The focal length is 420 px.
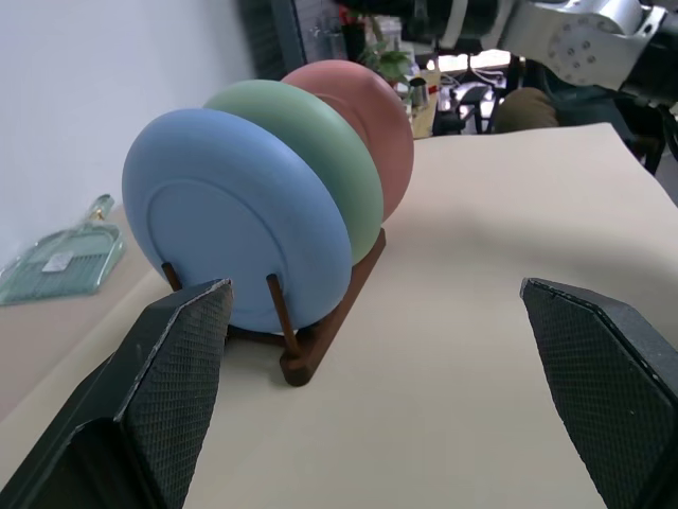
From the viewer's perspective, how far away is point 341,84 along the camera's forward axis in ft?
1.316

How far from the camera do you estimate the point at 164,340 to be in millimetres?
68

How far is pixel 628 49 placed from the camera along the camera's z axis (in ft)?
1.005

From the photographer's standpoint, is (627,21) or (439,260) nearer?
(627,21)

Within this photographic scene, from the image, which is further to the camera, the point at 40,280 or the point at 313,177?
the point at 40,280

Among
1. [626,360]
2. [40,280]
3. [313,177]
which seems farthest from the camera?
[40,280]

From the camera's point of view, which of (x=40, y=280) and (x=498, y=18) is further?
(x=40, y=280)

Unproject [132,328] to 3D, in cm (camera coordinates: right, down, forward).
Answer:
(-3.6, 1.3, 7.3)

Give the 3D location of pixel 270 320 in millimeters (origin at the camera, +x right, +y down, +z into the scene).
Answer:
(-53, 50, 323)

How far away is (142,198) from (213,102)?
95 millimetres

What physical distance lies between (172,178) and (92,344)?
23.3 cm

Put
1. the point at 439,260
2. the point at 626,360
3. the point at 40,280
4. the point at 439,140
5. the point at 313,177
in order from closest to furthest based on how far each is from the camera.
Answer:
1. the point at 626,360
2. the point at 313,177
3. the point at 439,260
4. the point at 40,280
5. the point at 439,140

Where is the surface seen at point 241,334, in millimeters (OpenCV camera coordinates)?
(-87, 70, 369)

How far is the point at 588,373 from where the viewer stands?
7.6 centimetres

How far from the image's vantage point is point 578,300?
0.261 ft

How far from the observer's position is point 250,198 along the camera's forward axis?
0.836 feet

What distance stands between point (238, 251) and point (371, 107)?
0.671 ft

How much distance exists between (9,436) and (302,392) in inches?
9.24

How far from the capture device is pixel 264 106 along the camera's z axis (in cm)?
30.4

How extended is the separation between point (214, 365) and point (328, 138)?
0.240 m

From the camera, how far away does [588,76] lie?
332 millimetres

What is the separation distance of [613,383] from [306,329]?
0.936 feet

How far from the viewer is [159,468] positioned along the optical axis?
0.209 feet
